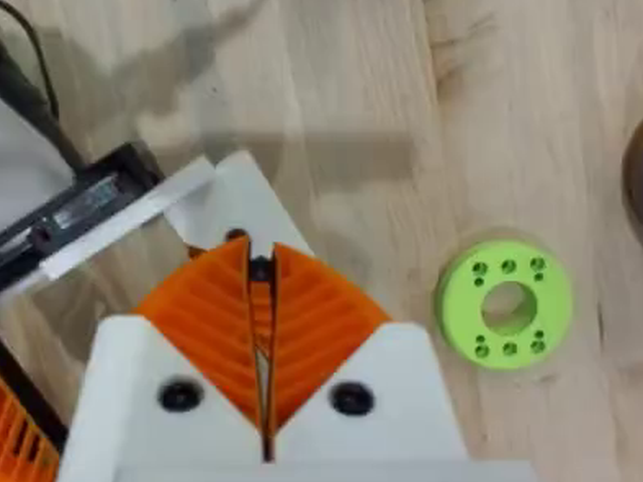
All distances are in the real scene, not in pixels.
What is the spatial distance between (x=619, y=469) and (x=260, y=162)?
35.8 centimetres

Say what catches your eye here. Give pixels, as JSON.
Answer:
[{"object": "green ring", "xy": [504, 301]}]

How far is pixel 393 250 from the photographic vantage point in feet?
1.410

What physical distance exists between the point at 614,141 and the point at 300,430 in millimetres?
400

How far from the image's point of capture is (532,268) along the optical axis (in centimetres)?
42.7

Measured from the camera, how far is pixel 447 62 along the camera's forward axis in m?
0.412

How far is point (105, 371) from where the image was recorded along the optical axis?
4.66 inches

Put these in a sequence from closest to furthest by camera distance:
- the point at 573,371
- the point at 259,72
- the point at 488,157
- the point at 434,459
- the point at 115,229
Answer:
the point at 434,459, the point at 115,229, the point at 259,72, the point at 488,157, the point at 573,371

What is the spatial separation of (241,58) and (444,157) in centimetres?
15.4

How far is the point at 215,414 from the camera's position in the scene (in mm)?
111

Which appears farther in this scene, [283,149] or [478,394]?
[478,394]

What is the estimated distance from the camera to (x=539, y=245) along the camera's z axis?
443mm

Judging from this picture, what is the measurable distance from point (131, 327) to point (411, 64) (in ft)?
1.075

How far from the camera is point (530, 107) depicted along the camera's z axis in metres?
0.426

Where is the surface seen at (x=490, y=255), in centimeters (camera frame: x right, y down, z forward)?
(11.2, 1.0, 41.8)

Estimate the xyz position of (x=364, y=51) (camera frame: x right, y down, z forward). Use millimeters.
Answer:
(27, -126, 403)

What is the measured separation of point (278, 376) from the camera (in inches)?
5.06

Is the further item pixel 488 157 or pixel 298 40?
pixel 488 157
